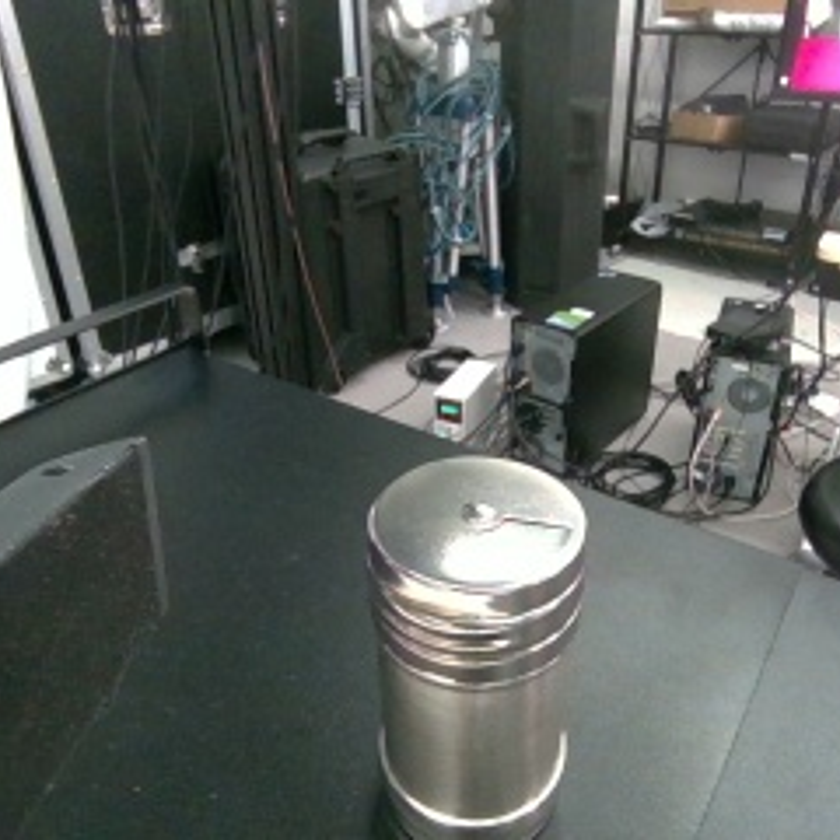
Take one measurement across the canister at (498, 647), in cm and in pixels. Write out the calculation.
True span ≈ 3.4 cm
Endpoints: (379, 647), (565, 647)
Span in the image = 565 − 379 = 186 px
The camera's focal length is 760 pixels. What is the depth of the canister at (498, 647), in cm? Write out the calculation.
Depth = focal length × true span / span in the image = 760 × 3.4 / 186 = 13.9 cm
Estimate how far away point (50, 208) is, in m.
1.695
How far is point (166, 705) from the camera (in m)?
0.199
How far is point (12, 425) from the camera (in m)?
0.322
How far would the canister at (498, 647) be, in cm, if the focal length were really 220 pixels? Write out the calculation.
Depth = focal length × true span / span in the image = 220 × 3.4 / 186 = 4.0 cm
